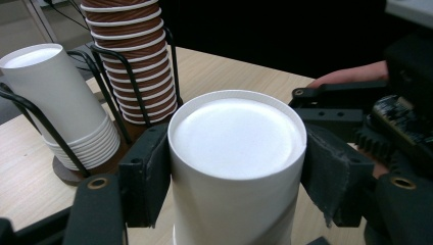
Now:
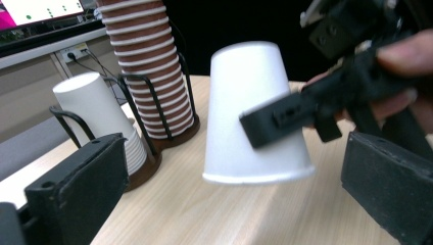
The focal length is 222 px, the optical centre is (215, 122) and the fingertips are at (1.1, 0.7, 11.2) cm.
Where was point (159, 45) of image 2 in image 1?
[142, 18]
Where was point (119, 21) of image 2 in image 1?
out of view
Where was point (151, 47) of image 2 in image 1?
[132, 20]
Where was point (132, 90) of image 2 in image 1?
[106, 67]
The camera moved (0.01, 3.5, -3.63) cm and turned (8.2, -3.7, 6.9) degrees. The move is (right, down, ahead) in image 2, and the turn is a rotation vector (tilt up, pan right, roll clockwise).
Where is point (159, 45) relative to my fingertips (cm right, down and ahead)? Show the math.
In image 1: (142, 18)
Lens distortion: small
Without the rotation = (142, 18) rotated by (-8.2, 3.7, -6.9) degrees = (152, 64)
Disparity in y = 64 - 45 = 19 px
Pixels from centre = 64 - 122 = -58 px
Depth = (focal length · move down - pixels from centre · move ahead) / disparity = (222 · 3.5 - (-58) · (-3.63)) / 19 = (777 - 210.54) / 19 = 566.46 / 19 = 29.8 cm
Right of the camera = (x - centre x) · depth / focal length = (159 - 215) · 29.8 / 222 = -7.5 cm
Down from the camera = (y - centre y) · depth / focal length = (45 - 122) · 29.8 / 222 = -10.3 cm
From the fingertips = (right, down, depth) - fingertips = (-7.5, -10.3, 29.8) - (1.1, 0.7, 11.2) = (-8.6, -11.0, 18.6) cm
Between the fingers? no
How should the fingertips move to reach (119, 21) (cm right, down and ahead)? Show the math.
In image 1: out of view, so can't triangulate
Depth by eye ≈ 27.3 cm
Right of the camera = (x - centre x) · depth / focal length = (119 - 215) · 27.3 / 222 = -11.8 cm
Down from the camera = (y - centre y) · depth / focal length = (21 - 122) · 27.3 / 222 = -12.4 cm
From the fingertips = (right, down, depth) - fingertips = (-11.8, -12.4, 27.3) - (1.1, 0.7, 11.2) = (-12.9, -13.1, 16.1) cm
Between the fingers? no
